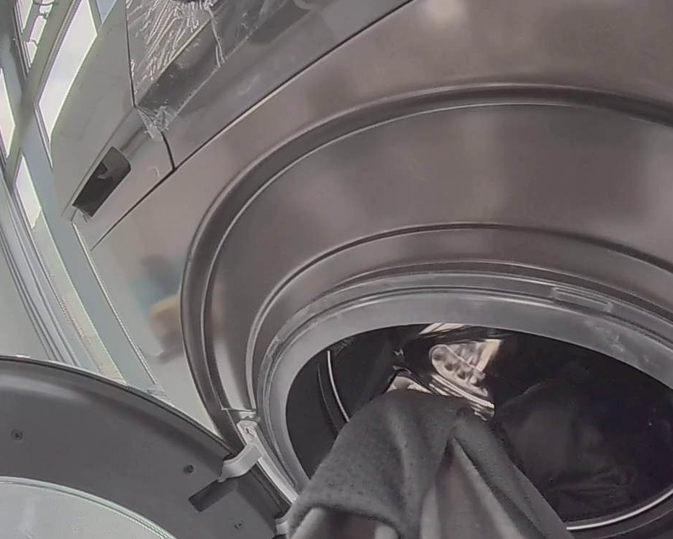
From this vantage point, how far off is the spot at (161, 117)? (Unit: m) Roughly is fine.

Maybe 0.18 m.

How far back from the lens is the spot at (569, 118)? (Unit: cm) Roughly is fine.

It's about 9 cm away.

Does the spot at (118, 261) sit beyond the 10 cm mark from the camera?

Yes.

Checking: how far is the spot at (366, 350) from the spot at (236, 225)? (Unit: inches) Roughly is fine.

About 15 in.

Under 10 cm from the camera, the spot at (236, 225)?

No.

